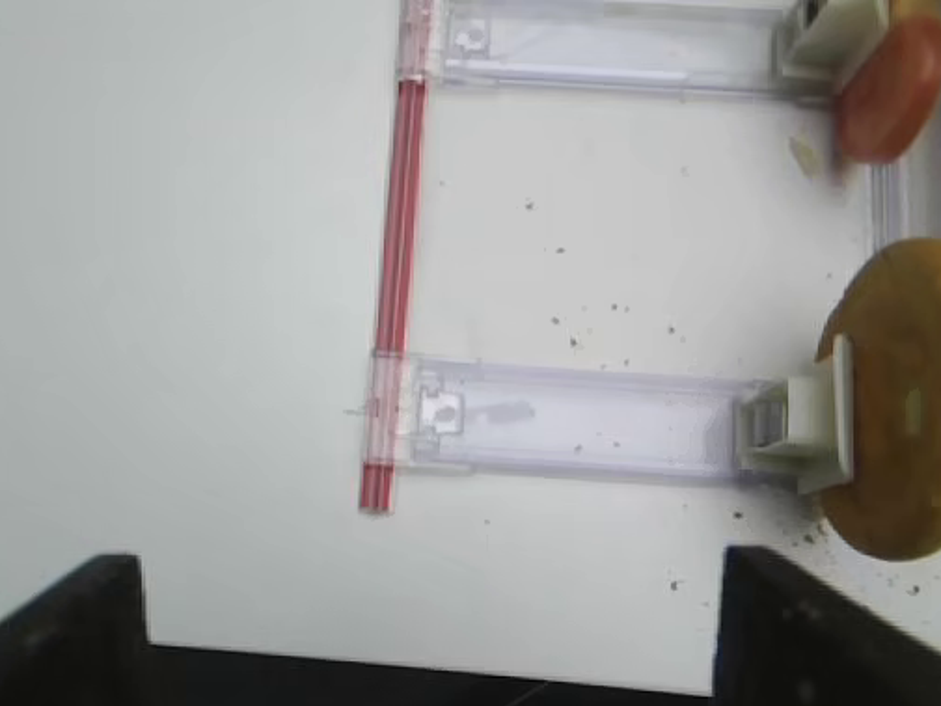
gripper to the tomato slice: go left or go right? -> Right
How much does the wrist need to advance for the fingertips to be even with the tomato slice? -> 18.7cm
